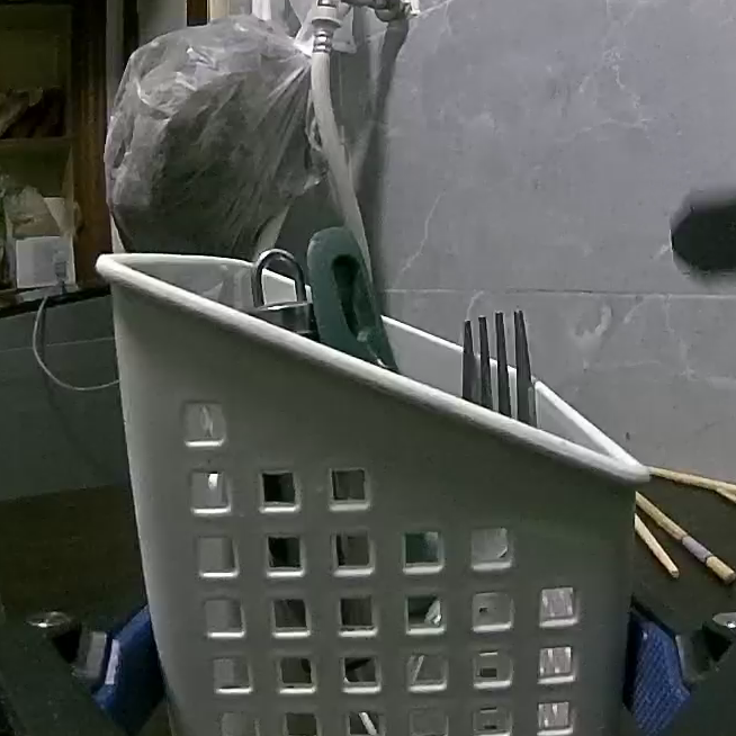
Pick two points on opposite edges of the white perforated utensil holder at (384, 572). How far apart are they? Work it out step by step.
Real size ≈ 6.1 cm
Opposite edges: (140, 539), (631, 539)
Size in the image = 631 − 140 = 491 px
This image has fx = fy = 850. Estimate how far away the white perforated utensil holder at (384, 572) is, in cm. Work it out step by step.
Distance = focal length × real size ÷ size in the image = 850 × 6.1 ÷ 491 = 10.6 cm
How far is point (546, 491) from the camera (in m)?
0.100
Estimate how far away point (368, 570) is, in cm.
10.1
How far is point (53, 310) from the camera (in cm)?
121.3
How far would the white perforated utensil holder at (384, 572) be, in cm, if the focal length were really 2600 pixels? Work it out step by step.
Distance = focal length × real size ÷ size in the image = 2600 × 6.1 ÷ 491 = 32.3 cm
